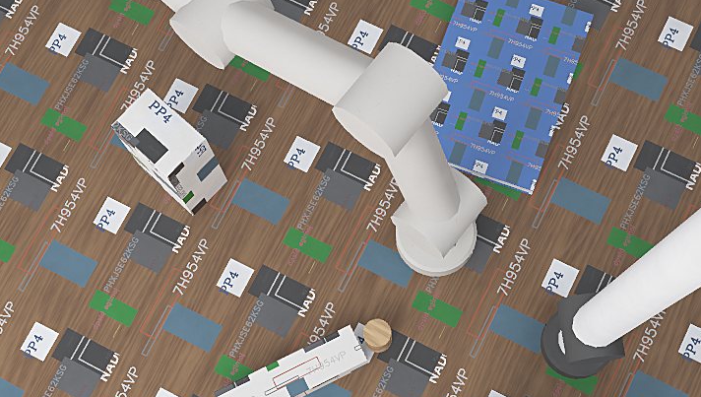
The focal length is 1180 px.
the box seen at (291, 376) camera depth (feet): 5
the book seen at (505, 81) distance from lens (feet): 5
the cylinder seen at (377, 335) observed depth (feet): 4
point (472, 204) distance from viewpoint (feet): 4
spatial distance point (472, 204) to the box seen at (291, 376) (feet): 1
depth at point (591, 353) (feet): 4
